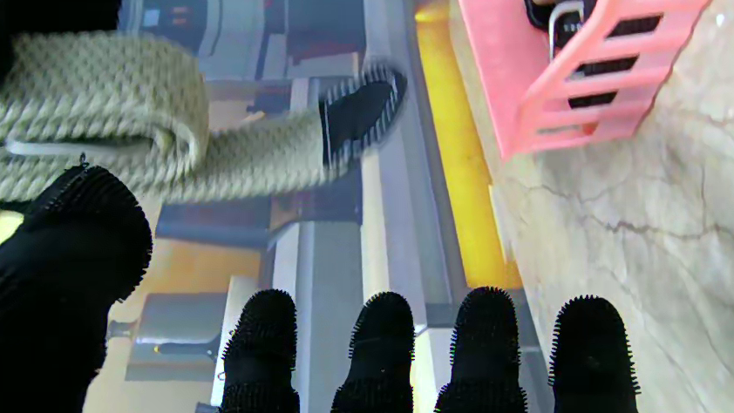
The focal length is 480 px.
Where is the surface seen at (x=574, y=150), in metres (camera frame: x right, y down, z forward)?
(0.162, -0.043, 0.382)

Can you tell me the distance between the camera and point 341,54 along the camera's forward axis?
0.832 metres

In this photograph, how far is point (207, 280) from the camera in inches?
20.52

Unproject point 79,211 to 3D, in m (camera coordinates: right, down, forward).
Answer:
(-0.047, 0.001, 0.076)

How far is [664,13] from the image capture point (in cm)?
22.7

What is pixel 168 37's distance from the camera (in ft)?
2.837

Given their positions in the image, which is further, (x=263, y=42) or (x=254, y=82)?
(x=263, y=42)

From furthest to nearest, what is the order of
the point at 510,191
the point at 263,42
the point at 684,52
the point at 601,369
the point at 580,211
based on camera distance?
the point at 263,42, the point at 510,191, the point at 580,211, the point at 684,52, the point at 601,369

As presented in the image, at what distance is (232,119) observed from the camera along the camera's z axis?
2.359ft

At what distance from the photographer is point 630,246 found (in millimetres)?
308

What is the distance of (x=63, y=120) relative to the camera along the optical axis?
13.4 cm

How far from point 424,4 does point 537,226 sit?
0.554 meters

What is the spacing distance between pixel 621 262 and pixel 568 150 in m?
0.111

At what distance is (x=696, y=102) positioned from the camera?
23.8cm

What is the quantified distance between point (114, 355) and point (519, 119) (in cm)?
42.9

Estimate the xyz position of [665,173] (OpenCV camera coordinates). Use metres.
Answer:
(0.163, -0.017, 0.266)

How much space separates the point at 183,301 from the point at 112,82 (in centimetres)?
40.9

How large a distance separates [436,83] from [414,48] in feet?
0.315

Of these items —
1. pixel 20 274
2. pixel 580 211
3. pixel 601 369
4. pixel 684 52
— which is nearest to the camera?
pixel 20 274

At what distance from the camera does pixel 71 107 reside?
0.437 ft

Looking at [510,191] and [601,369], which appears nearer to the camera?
[601,369]

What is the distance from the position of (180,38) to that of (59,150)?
0.808m

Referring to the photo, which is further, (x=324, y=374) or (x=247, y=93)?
(x=247, y=93)
